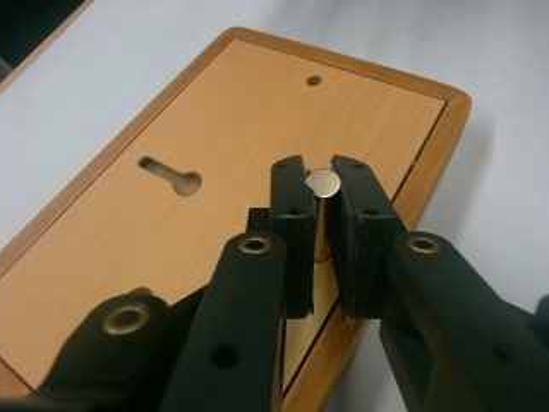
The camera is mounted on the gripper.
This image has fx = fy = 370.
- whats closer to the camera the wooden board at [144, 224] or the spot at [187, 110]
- the wooden board at [144, 224]
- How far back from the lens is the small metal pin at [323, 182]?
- 9.6 cm
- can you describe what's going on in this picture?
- a black two-fingered gripper is holding a small, shiny metal pin between its tips. below it is a light wooden board with a darker rim and a couple of holes in it, resting on a pale surface.
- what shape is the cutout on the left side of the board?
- it's shaped like a keyhole, with a narrow slot leading into a rounder end.
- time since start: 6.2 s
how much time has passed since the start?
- 6.2 seconds
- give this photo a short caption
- gripper holding a metal pin over a wooden board
